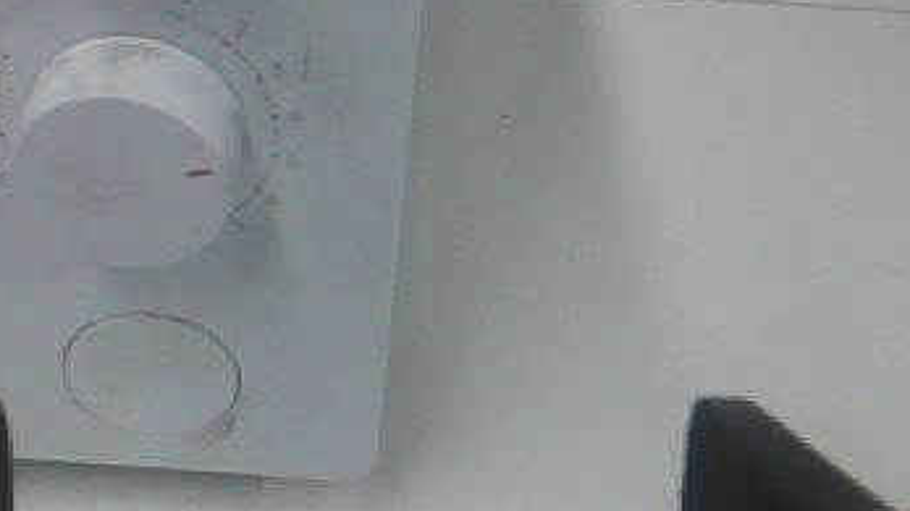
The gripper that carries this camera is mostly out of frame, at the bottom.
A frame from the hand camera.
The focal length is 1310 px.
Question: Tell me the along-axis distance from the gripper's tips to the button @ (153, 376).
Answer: Roughly 13 cm.

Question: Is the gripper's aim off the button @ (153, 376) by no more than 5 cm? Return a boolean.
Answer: False

